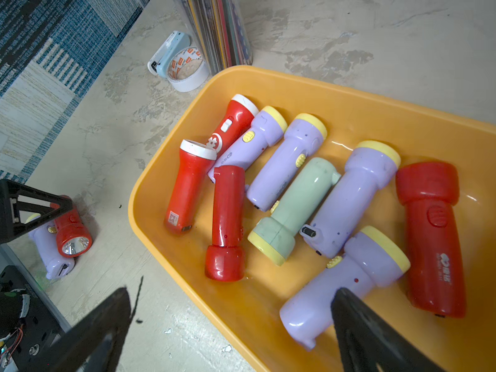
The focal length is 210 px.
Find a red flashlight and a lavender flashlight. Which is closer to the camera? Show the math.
Red flashlight: at (426, 181), depth ≈ 19.6 cm
Lavender flashlight: at (304, 136), depth ≈ 24.7 cm
Comparison: 19.6 < 24.7
Answer: red flashlight
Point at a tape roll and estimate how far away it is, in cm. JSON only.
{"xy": [187, 84], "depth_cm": 40.8}
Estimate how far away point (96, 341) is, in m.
0.073
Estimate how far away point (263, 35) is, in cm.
40.7
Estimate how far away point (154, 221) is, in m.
0.287
